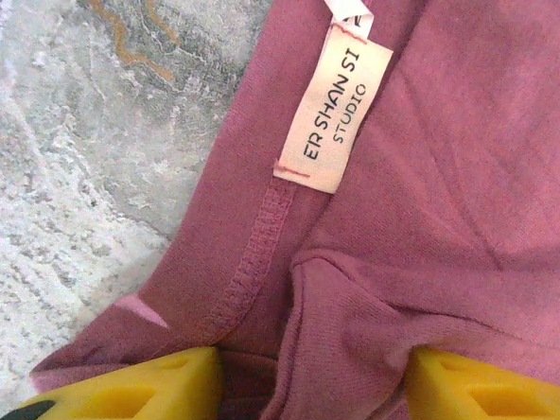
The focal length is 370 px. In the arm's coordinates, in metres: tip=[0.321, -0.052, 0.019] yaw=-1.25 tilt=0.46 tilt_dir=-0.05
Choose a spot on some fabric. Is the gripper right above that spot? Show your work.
Fabric: at (457, 240)
Where the gripper would land: (312, 367)
Error right in the picture ≈ 0.038 m
Error up in the picture ≈ 0.032 m
Picture right, in the arm's axes = (cos(yaw), sin(yaw)) = (cos(-1.25), sin(-1.25)) = (0.315, -0.949)
Picture up, in the arm's axes = (-sin(yaw), cos(yaw)) = (0.949, 0.315)
Move = error right × picture right + error up × picture up = 0.038 × (0.315, -0.949) + 0.032 × (0.949, 0.315) = (0.042, -0.026) m
Goal = tip + move = (0.321, -0.052) + (0.042, -0.026) = (0.363, -0.078) m
Distance to move = √(0.042² + (-0.026)²) = 0.049 m
Lined up (within 0.02 m)? 0.049 ≥ 0.02, so no
